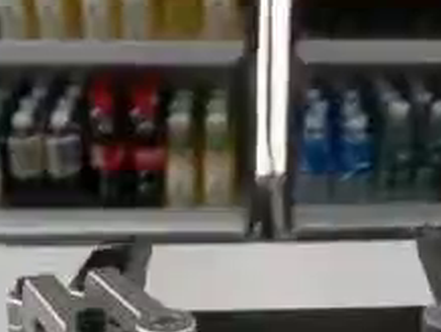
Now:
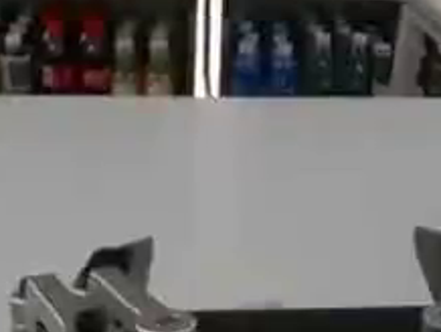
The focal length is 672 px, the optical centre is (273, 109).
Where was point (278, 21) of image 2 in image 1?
[349, 88]
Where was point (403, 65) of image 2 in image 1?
out of view
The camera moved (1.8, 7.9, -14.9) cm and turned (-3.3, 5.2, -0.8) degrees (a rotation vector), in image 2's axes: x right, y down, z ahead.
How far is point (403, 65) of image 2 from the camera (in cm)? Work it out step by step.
Same point in image 1: out of view, so can't triangulate
Depth ≈ 127.1 cm
